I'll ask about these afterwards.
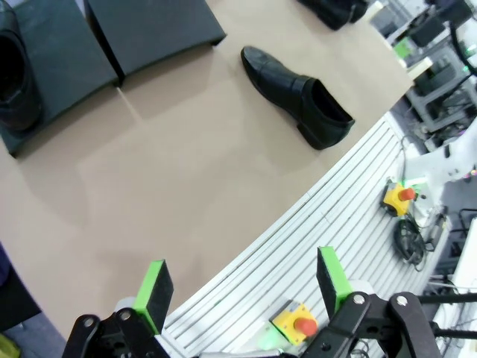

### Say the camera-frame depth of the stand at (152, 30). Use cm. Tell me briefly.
Estimated at 40.0 centimeters.

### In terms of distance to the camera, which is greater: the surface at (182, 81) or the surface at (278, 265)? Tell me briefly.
The more distant is the surface at (278, 265).

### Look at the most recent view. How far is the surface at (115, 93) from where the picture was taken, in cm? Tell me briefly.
Depth: 43.1 centimeters.

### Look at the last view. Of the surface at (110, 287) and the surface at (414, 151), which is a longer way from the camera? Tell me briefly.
Farther: the surface at (414, 151)

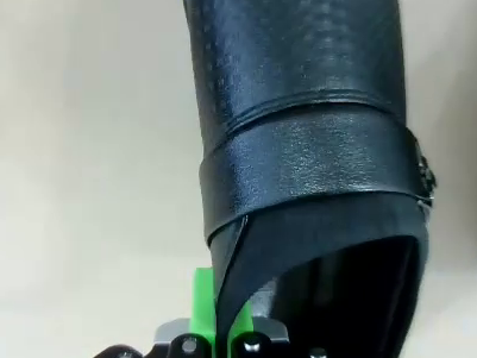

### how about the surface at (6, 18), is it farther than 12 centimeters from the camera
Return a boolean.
true

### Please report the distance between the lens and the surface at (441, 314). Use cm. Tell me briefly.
That's 29.2 centimeters.

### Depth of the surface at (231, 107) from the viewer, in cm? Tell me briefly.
11.3 centimeters.

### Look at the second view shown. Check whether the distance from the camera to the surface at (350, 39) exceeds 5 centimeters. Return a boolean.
true

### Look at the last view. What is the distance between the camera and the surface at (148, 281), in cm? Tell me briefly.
Depth: 30.0 centimeters.

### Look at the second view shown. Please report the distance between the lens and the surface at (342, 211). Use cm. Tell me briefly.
Maybe 9.7 centimeters.

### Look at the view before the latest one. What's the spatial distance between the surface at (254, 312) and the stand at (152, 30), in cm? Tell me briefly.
I get 60.8 centimeters.

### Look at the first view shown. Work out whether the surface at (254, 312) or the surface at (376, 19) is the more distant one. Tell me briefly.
The surface at (376, 19).

